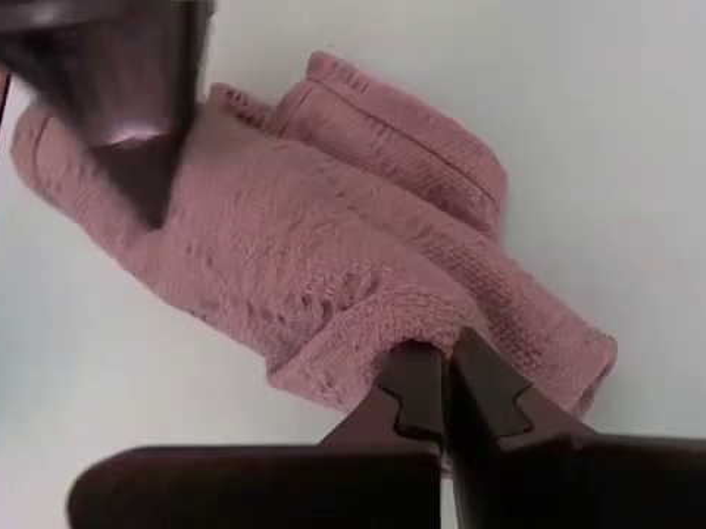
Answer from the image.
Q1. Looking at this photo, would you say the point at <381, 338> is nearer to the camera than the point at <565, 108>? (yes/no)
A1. yes

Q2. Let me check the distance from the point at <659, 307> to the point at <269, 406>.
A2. 0.170 m

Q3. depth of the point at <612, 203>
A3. 0.177 m

